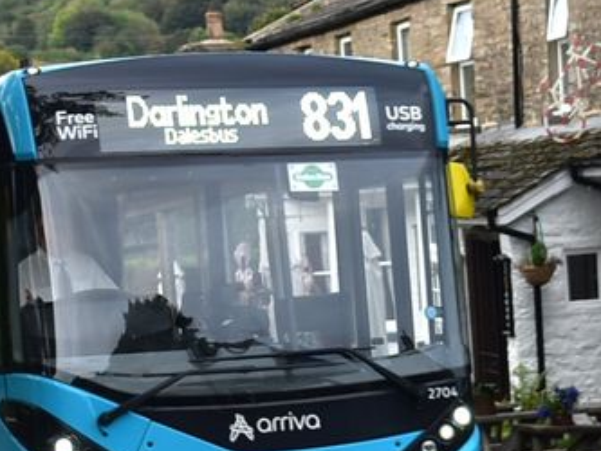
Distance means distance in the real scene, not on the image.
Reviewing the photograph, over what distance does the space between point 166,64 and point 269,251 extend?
1255 mm

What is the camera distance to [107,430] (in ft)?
37.8

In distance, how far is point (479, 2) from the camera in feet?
108

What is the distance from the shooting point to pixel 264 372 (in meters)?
11.9

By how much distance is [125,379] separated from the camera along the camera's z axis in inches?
457

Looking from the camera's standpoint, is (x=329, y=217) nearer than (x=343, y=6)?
Yes

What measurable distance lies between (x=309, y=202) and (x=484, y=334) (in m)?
19.7

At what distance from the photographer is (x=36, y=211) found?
464 inches

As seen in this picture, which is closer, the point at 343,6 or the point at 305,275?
the point at 305,275

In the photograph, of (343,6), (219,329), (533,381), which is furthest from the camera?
(343,6)

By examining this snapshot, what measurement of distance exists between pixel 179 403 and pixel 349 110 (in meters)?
2.03

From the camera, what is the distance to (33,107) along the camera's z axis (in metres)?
11.9

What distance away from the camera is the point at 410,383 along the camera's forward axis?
12131mm

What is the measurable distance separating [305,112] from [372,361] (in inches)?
57.6

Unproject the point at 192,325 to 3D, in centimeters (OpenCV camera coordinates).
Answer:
(-58, 54, 1179)

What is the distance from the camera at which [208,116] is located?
12.2m

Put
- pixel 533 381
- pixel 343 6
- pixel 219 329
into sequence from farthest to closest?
pixel 343 6 > pixel 533 381 > pixel 219 329

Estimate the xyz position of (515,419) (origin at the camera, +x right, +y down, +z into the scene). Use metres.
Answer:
(1.87, 1.69, 19.12)

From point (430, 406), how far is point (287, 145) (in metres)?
1.66

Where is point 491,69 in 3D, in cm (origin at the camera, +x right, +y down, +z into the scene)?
(282, -230, 3255)

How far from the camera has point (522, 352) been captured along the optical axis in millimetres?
29517

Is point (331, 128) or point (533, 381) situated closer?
point (331, 128)

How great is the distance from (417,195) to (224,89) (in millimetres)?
1263
